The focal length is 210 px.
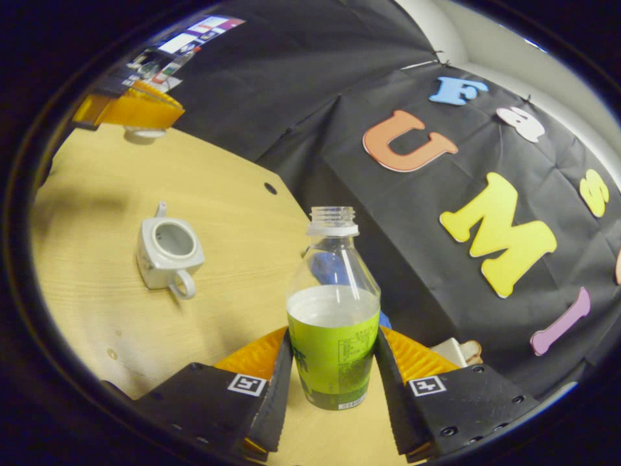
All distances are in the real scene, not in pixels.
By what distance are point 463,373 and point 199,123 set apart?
113.9 cm

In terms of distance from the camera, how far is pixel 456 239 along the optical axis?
49.5 cm

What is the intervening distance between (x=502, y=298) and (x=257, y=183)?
2.941 feet

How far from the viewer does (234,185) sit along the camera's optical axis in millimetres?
561

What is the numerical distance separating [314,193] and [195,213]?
50.9 cm

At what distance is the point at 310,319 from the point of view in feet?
0.339

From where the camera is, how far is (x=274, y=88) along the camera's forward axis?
0.681 meters

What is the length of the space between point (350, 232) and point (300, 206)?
70.2cm

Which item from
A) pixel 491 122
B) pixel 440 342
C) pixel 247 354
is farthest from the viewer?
pixel 491 122

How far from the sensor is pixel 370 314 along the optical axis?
0.104 m

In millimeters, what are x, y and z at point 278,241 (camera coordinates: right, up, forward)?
(-80, -24, 511)

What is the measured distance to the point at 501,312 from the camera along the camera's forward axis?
14.00 inches

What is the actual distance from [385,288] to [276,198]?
493 millimetres

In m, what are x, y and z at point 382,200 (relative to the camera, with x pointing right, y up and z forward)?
(0.235, 0.124, 0.644)

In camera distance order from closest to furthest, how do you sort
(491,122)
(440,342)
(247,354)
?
1. (247,354)
2. (440,342)
3. (491,122)

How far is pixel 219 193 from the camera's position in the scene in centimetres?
47.1

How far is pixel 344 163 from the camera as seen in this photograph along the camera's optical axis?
75.6cm

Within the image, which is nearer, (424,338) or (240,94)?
(424,338)

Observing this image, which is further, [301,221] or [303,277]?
[301,221]

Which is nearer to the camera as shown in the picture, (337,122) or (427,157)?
(427,157)

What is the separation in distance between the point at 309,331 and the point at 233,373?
0.167 feet

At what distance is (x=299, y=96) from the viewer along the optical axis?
2.505 ft

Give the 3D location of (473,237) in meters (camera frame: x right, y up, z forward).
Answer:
(0.476, -0.011, 0.469)
